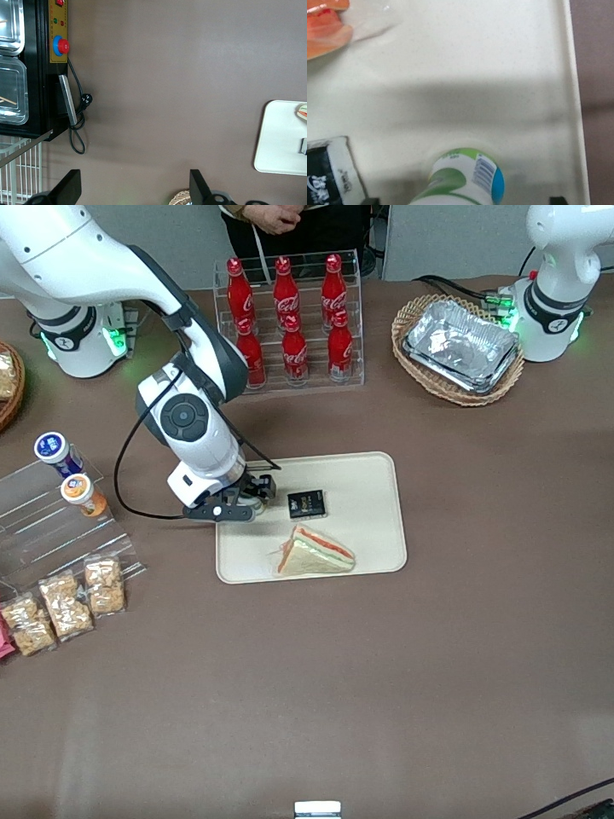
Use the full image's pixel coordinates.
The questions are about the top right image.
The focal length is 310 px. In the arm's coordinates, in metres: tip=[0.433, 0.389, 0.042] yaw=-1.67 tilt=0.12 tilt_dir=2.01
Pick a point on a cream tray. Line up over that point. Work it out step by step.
Cream tray: at (490, 25)
Going straight down, the gripper lands at: (467, 201)
Gap right in the picture ≈ 0.009 m
Gap up in the picture ≈ 0.088 m
Picture right, in the arm's axes = (cos(yaw), sin(yaw)) = (cos(-1.67), sin(-1.67)) = (-0.099, -0.995)
Picture up, in the arm's axes = (-sin(yaw), cos(yaw)) = (0.995, -0.099)
Move = gap right · picture right + gap up · picture up = 0.009 · (-0.099, -0.995) + 0.088 · (0.995, -0.099) = (0.087, -0.018) m
Target = tip + move = (0.433, 0.389) + (0.087, -0.018) = (0.520, 0.371) m
Distance to move = √(0.087² + (-0.018)²) = 0.089 m
Already lined up (within 0.02 m)? 0.089 ≥ 0.02, so no
